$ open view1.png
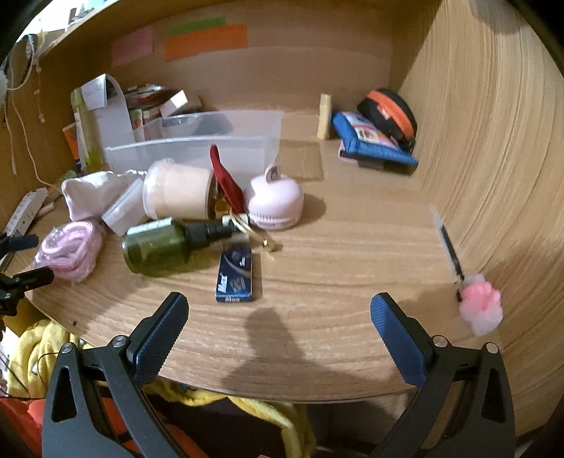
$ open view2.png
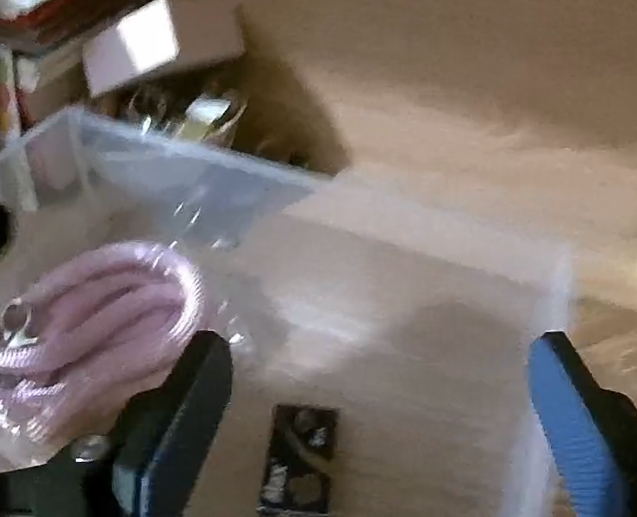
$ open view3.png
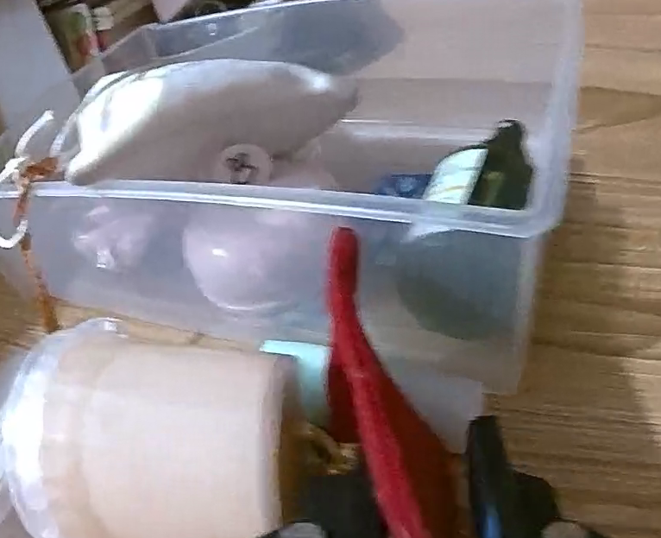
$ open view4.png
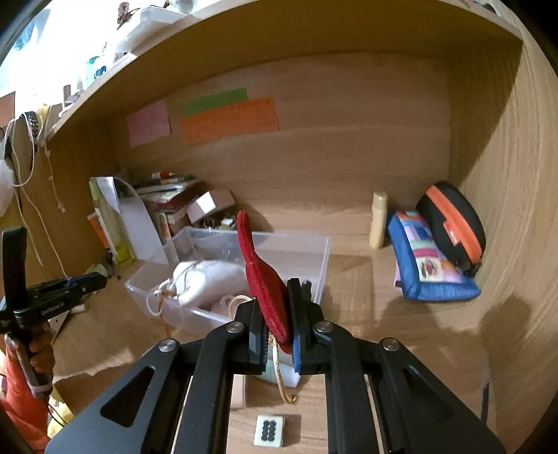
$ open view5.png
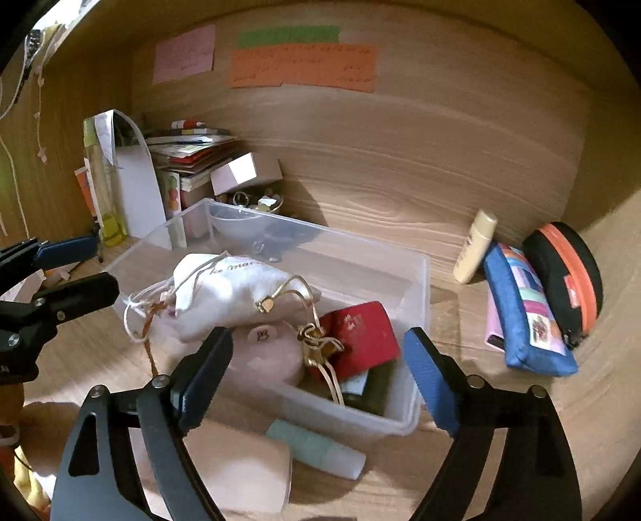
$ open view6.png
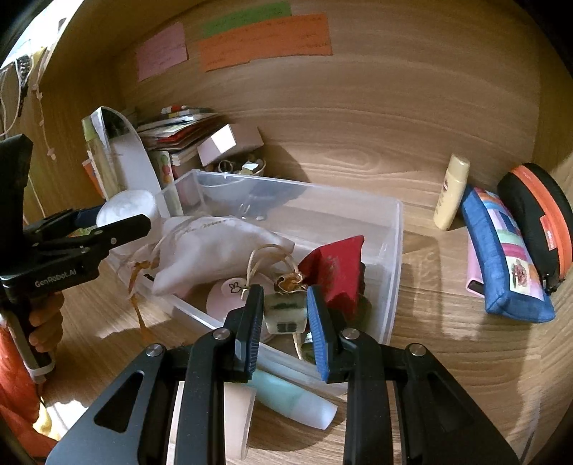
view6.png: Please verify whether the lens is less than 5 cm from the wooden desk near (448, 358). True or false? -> False
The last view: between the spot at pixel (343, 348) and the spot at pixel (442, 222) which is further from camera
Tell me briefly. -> That would be the spot at pixel (442, 222).
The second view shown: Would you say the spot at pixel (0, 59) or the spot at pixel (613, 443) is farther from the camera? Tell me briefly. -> The spot at pixel (0, 59) lies farther out.
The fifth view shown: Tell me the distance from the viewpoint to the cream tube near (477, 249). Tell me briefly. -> Approximately 26.1 cm.
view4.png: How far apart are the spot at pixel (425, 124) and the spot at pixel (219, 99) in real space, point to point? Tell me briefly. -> 37.3 cm or so.
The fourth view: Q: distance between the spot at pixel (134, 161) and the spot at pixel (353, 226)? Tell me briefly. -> Roughly 55.7 cm in a straight line.
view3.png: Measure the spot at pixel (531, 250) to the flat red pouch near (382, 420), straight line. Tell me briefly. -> Somewhere around 4.7 cm.
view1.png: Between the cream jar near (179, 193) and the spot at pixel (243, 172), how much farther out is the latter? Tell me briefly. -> The spot at pixel (243, 172) sits 6.6 cm further back.
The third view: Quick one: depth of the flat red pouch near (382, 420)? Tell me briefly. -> Its depth is about 9.2 cm.
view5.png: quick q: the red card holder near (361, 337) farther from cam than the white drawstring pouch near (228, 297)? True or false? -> True
